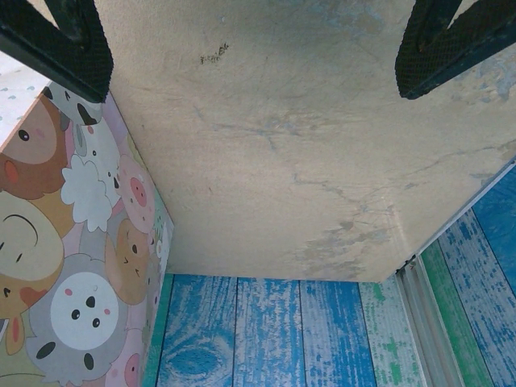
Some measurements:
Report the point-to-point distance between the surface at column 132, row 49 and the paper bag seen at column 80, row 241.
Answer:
12.1 centimeters.
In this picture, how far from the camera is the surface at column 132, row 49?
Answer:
19.7 centimeters.
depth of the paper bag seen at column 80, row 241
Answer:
17.2 centimeters.
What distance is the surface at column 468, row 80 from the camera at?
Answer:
21.3 centimeters.
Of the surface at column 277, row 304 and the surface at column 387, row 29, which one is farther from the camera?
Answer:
The surface at column 277, row 304.
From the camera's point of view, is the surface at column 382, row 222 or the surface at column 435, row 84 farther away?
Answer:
The surface at column 382, row 222.
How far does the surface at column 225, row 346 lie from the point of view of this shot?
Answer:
42.3 centimeters.
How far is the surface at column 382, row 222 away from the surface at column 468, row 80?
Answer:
17.5 centimeters.
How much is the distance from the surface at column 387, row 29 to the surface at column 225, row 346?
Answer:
40.5 centimeters.
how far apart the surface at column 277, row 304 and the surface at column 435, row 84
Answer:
42.9 centimeters.
